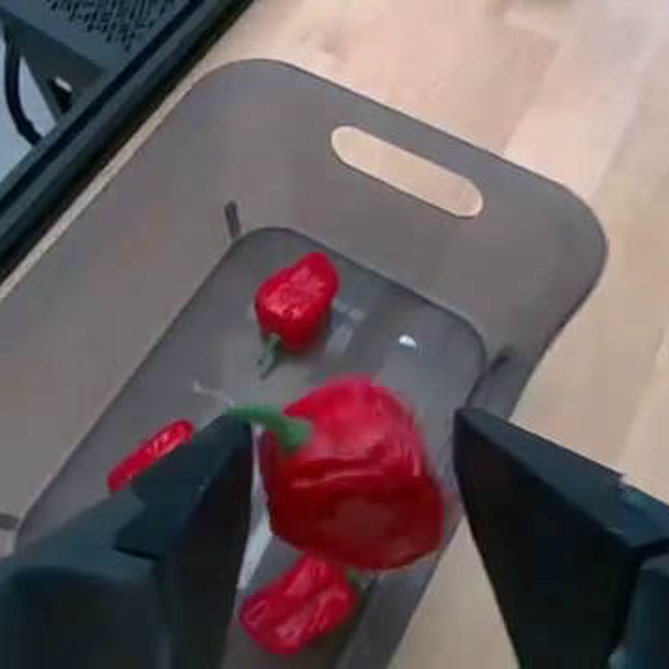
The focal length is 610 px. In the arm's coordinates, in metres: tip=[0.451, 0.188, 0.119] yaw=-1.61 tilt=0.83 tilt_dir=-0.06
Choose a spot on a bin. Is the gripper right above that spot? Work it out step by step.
Bin: at (261, 149)
Where the gripper would land: (326, 548)
Gap right in the picture ≈ -0.024 m
Gap up in the picture ≈ 0.134 m
Picture right, in the arm's axes = (cos(yaw), sin(yaw)) = (cos(-1.61), sin(-1.61)) = (-0.039, -0.999)
Picture up, in the arm's axes = (-sin(yaw), cos(yaw)) = (0.999, -0.039)
Move = gap right × picture right + gap up × picture up = -0.024 × (-0.039, -0.999) + 0.134 × (0.999, -0.039) = (0.135, 0.019) m
Goal = tip + move = (0.451, 0.188) + (0.135, 0.019) = (0.586, 0.207) m
Length of the move = √(0.135² + 0.019²) = 0.136 m
Lined up (within 0.02 m)? 0.136 ≥ 0.02, so no
